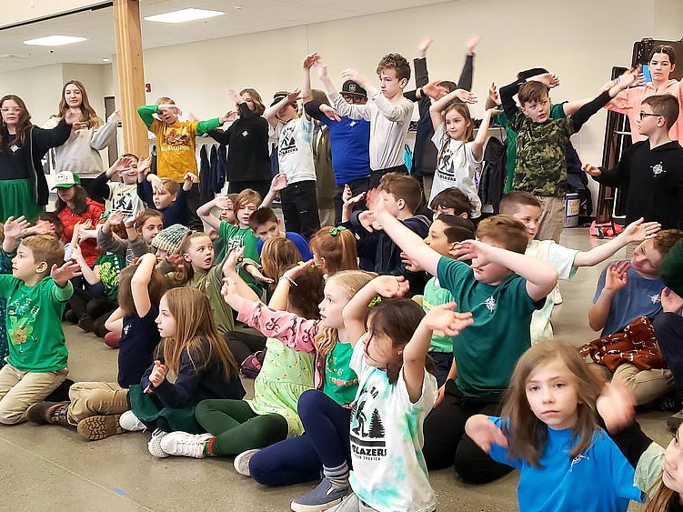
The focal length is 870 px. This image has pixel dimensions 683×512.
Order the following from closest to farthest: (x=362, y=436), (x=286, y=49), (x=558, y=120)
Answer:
(x=362, y=436) → (x=558, y=120) → (x=286, y=49)

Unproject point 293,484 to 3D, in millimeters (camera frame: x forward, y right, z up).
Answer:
(3204, -177, -841)

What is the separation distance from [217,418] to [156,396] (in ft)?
1.15

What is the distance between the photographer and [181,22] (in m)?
13.9

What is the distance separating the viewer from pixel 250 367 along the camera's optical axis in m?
4.64

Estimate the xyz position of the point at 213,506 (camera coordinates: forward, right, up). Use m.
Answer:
(3.04, -0.45, -0.88)

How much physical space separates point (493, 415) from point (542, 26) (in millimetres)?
8498

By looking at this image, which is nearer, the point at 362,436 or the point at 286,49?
the point at 362,436

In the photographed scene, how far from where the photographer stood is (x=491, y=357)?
3188mm

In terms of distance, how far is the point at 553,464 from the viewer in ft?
6.85

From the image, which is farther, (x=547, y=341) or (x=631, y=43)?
(x=631, y=43)

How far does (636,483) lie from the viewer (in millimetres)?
1964

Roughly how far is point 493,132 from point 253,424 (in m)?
8.61

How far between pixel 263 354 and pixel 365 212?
4.32 ft

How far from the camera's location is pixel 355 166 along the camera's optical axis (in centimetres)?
682

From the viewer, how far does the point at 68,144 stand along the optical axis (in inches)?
281

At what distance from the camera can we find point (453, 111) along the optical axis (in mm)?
5471

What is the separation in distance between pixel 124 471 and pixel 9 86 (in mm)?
19282

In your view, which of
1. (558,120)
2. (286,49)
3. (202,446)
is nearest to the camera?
(202,446)

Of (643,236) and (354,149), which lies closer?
(643,236)

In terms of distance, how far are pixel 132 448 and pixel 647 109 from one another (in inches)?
122

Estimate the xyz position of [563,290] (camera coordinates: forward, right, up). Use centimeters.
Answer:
(650, 166, -26)

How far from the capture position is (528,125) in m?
5.77
